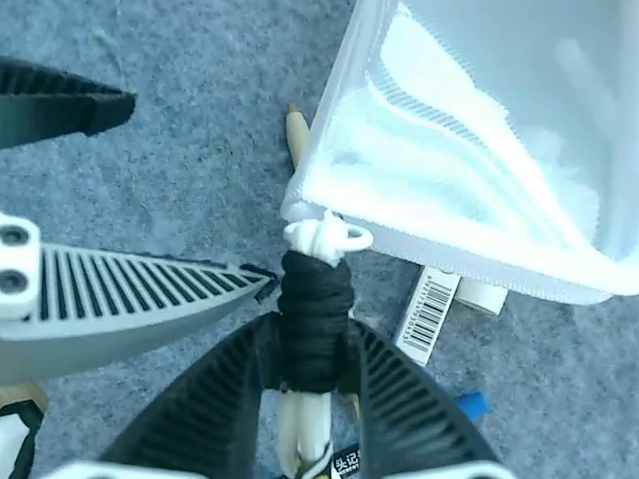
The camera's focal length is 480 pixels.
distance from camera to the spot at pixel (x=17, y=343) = 0.08 meters
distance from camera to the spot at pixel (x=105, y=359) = 0.10 meters
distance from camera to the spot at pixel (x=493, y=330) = 0.21 meters
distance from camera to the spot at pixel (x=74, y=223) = 0.21 meters
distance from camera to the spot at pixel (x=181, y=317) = 0.10 meters
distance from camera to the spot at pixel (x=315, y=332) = 0.12 meters
